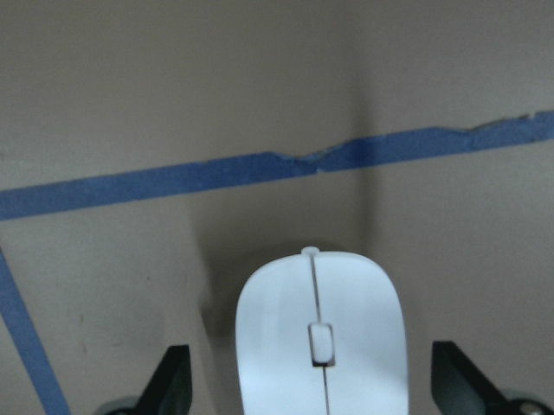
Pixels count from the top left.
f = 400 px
(1) How much should the claw move across and up or down to aim at the mouse, in centimeters? Round it.
Solution: Right by 0 centimetres, up by 2 centimetres.
(2) What's the depth of the mouse in this frame, in centimeters? Round it.
Solution: 13 centimetres.
